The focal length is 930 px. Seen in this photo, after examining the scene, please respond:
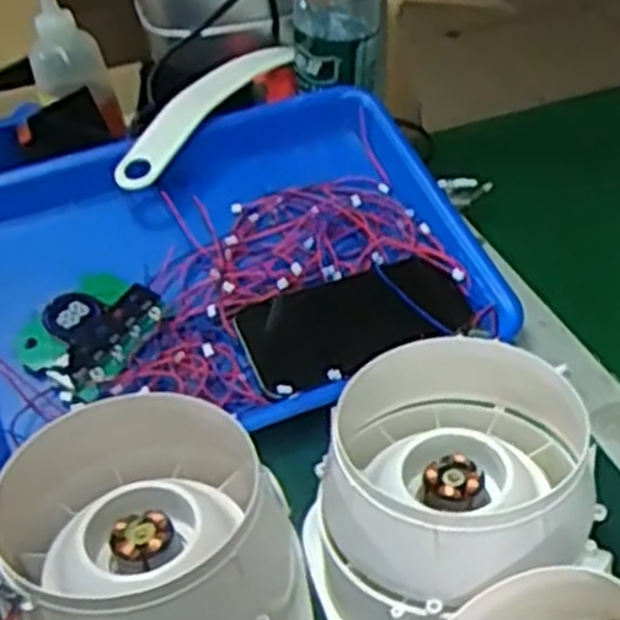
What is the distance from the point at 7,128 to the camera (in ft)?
2.41

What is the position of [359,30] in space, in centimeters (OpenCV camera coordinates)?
(3.8, -20.8, 70.3)

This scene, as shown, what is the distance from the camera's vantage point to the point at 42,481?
440 mm

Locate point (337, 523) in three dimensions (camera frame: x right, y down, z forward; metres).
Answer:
(0.013, 0.097, 0.419)

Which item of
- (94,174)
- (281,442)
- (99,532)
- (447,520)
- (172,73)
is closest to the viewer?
(447,520)

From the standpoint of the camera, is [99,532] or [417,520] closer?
[417,520]

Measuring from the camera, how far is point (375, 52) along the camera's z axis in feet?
2.33

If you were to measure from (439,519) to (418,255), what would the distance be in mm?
282

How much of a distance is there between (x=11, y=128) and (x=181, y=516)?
415 millimetres

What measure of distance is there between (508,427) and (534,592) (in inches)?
4.50

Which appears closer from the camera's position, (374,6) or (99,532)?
(99,532)

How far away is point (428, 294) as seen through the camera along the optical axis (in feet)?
2.07

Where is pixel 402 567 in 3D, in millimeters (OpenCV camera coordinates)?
(39, 109, 390)

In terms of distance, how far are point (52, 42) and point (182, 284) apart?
0.28 meters

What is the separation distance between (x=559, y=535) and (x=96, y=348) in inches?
11.95

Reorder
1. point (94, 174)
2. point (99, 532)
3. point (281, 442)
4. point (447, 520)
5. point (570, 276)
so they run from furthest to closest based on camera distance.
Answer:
point (570, 276) > point (94, 174) > point (281, 442) > point (99, 532) > point (447, 520)

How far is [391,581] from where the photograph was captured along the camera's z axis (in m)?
0.40

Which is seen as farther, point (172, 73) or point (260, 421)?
point (172, 73)

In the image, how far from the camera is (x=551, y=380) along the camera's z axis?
0.46 metres

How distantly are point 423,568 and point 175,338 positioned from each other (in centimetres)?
24.9

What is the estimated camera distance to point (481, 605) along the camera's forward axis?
378mm

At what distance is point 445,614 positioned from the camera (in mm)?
388

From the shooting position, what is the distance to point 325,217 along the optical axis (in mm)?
646
